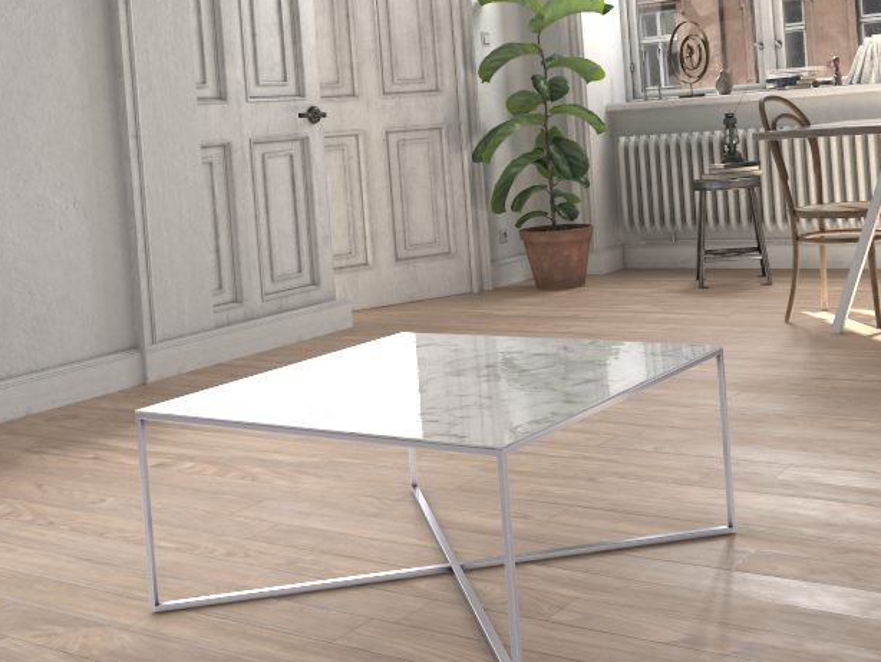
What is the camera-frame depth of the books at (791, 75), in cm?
675.0
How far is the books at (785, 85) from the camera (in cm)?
676.4
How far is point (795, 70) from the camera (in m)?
6.745
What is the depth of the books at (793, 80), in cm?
676.1
